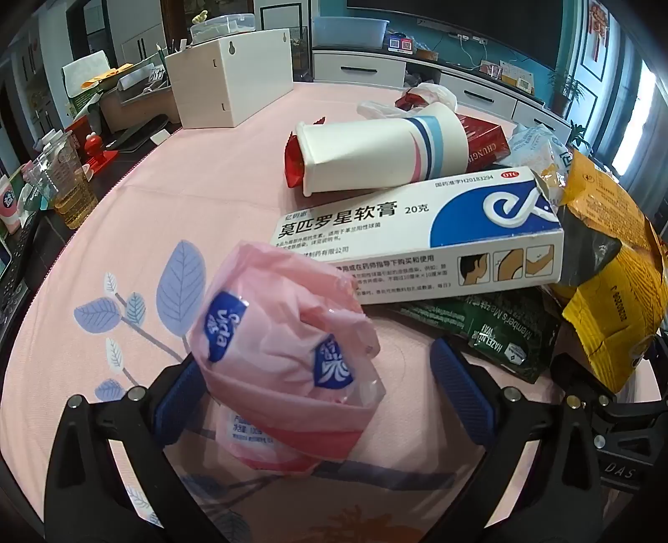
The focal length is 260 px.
**Question:** What depth does the camera see the pink tablecloth seen at (201, 196) at? Round it.
**Answer:** 18 centimeters

**Question:** Does the photo show a crumpled pink Vinda tissue pack? True or false?
**Answer:** True

**Question:** distance from camera to point (514, 376)? Round it.
**Answer:** 10 centimeters

